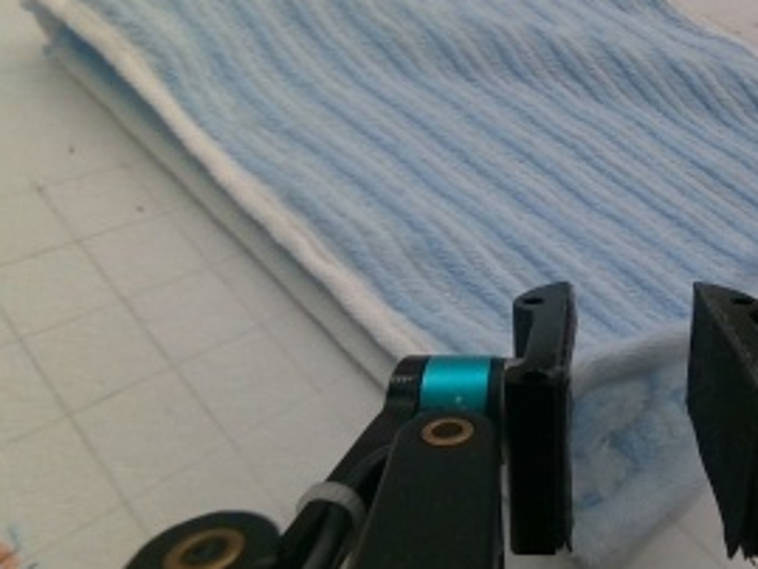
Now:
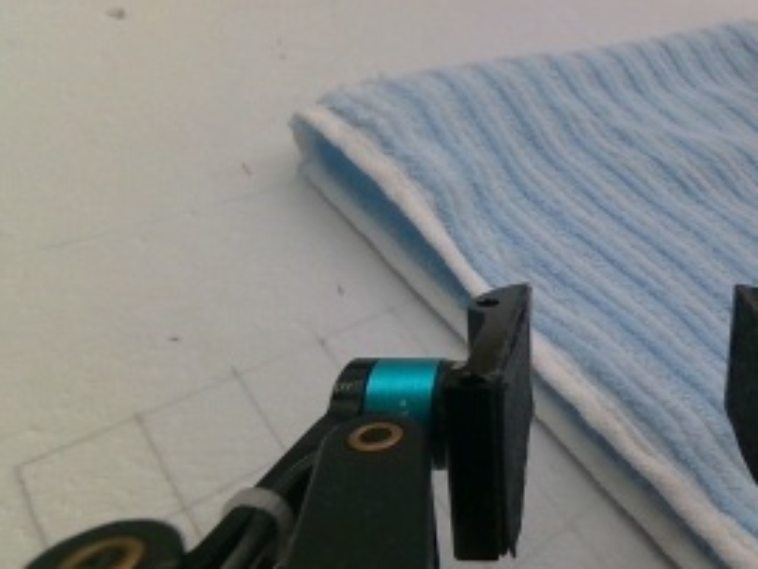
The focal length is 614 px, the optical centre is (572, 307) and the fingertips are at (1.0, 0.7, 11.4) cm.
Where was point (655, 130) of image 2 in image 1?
[444, 6]
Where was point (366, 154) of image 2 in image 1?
[87, 23]
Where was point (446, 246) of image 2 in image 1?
[168, 105]
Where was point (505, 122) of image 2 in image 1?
[267, 1]
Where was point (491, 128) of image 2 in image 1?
[248, 6]
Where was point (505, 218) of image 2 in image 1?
[250, 86]
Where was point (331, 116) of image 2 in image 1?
out of view
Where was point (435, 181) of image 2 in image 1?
[159, 45]
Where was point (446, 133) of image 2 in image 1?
[188, 6]
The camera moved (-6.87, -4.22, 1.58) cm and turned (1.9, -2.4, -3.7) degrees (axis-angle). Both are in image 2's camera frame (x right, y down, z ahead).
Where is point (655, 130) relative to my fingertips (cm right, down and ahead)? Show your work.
Same point in image 1: (444, 6)
Lens distortion: small
Corrected for the turn = (444, 6) rotated by (-1.9, 2.4, 3.7) degrees = (491, 26)
Parallax in x = 491 - 655 = -164 px
Pixels from centre = 491 - 572 = -81 px
Depth = (focal length * move right - pixels from centre * move ahead) / parallax = (614 * (-6.87) - (-81) * 1.58) / (-164) = (-4218.18 - (-127.98)) / (-164) = -4090.2 / (-164) = 24.9 cm
Right of the camera = (x - centre x) * depth / focal length = (655 - 572) * 24.9 / 614 = 3.4 cm
Down from the camera = (y - centre y) * depth / focal length = (130 - 307) * 24.9 / 614 = -7.2 cm
From the fingertips = (right, down, depth) - fingertips = (3.4, -7.2, 24.9) - (1.0, 0.7, 11.4) = (2.4, -7.9, 13.5) cm
Between the fingers? no
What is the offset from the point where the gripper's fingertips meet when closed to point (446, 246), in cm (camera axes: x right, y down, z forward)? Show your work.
Same point in image 1: (168, 105)
Lens distortion: small
Corrected for the turn = (168, 105) rotated by (-1.9, 2.4, 3.7) degrees = (220, 108)
Parallax in x = 220 - 446 = -226 px
Pixels from centre = 220 - 572 = -352 px
Depth = (focal length * move right - pixels from centre * move ahead) / parallax = (614 * (-6.87) - (-352) * 1.58) / (-226) = (-4218.18 - (-556.16)) / (-226) = -3662.02 / (-226) = 16.2 cm
Right of the camera = (x - centre x) * depth / focal length = (446 - 572) * 16.2 / 614 = -3.3 cm
Down from the camera = (y - centre y) * depth / focal length = (246 - 307) * 16.2 / 614 = -1.6 cm
From the fingertips = (right, down, depth) - fingertips = (-3.3, -1.6, 16.2) - (1.0, 0.7, 11.4) = (-4.3, -2.3, 4.8) cm
Between the fingers? no
